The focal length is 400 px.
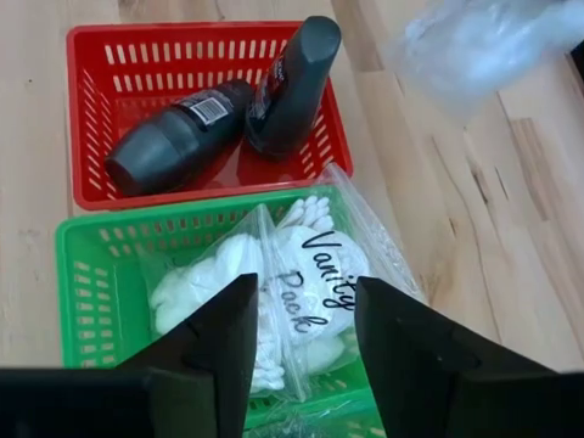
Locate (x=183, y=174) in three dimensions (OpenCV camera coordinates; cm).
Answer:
(-6.7, -2.7, 24.0)

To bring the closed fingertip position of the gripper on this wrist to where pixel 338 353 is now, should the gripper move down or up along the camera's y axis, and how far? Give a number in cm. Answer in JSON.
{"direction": "down", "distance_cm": 5.1}

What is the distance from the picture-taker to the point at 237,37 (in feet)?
0.83

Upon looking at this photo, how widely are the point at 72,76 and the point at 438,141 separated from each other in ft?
0.87

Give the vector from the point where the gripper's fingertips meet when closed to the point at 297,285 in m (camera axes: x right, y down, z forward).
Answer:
(-0.001, 0.015, 0.094)

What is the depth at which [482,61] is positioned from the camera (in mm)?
213

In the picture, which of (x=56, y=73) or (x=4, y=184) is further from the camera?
(x=56, y=73)

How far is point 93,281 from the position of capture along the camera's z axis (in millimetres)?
208

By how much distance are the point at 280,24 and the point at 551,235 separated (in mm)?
262

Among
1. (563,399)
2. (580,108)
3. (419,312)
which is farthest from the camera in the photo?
(580,108)

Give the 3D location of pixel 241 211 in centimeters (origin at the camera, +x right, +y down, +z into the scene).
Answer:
(-2.9, -0.4, 22.1)

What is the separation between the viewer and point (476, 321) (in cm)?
28.7

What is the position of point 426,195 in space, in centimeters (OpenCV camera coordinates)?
(10.2, -1.8, 30.9)

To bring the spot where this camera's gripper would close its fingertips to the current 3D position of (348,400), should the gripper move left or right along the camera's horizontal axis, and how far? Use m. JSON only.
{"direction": "right", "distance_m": 0.023}

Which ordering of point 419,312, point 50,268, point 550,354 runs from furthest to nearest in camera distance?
point 550,354 → point 50,268 → point 419,312

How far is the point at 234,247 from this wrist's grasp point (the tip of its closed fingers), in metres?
0.10

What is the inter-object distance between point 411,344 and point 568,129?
37.6 centimetres

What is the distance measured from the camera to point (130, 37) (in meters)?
0.23

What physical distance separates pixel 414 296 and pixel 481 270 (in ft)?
0.46

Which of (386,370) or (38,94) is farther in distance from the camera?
(38,94)

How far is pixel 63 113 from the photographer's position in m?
0.26

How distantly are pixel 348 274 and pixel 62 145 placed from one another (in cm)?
20.7

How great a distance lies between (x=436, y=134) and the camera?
0.33 metres

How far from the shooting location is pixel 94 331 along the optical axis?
7.86 inches

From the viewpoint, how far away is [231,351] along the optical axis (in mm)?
69

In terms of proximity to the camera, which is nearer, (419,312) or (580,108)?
(419,312)

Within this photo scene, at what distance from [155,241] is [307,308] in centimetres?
9.8
